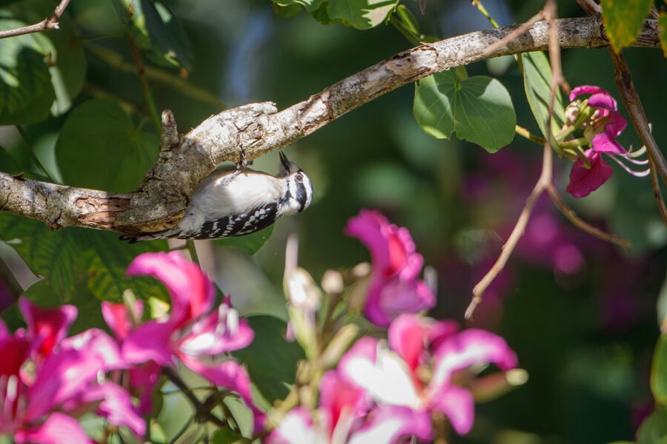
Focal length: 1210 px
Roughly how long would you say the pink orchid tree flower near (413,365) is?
Maybe 102 mm.
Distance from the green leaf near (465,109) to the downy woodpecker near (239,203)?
My estimate is 249 mm.
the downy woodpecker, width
The downy woodpecker: about 60 mm.
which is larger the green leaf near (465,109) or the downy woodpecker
I think the downy woodpecker.
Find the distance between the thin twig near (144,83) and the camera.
The depth is 1006 mm.
